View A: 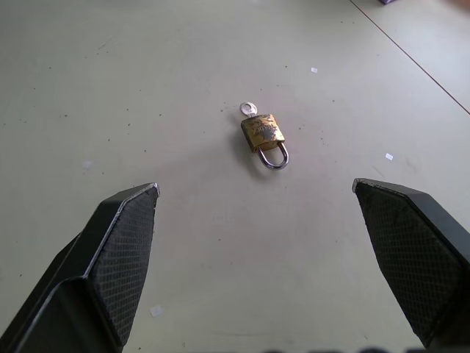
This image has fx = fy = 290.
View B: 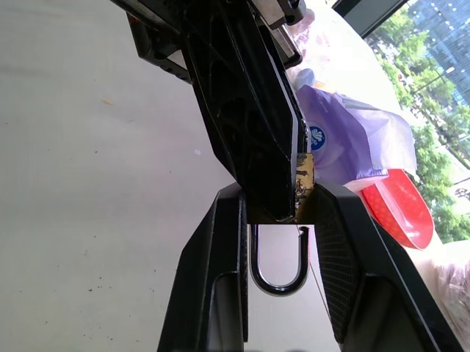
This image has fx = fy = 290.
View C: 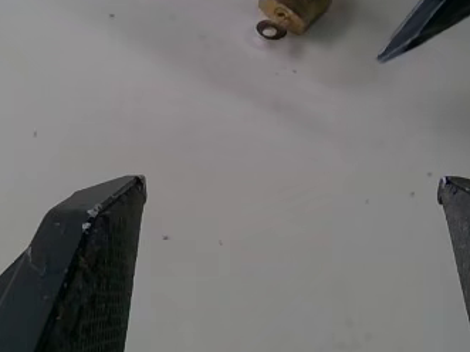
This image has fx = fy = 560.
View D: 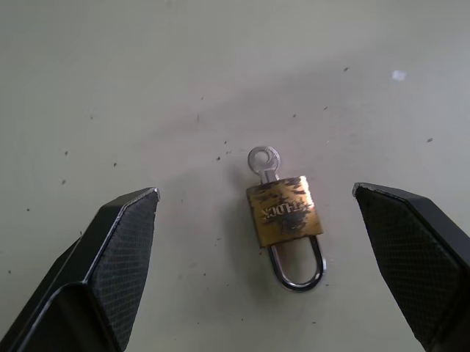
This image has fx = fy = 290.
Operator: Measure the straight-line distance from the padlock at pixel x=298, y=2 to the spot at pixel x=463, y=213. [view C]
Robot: 6.4 inches.
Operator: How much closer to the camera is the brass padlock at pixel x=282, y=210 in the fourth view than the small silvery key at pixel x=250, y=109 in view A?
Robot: 3.5 inches.
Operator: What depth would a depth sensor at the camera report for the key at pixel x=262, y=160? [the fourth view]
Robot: 5.0 inches.
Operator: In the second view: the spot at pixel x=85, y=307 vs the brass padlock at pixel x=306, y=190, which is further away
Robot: The spot at pixel x=85, y=307.
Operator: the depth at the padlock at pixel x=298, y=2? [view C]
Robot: 9.2 inches.
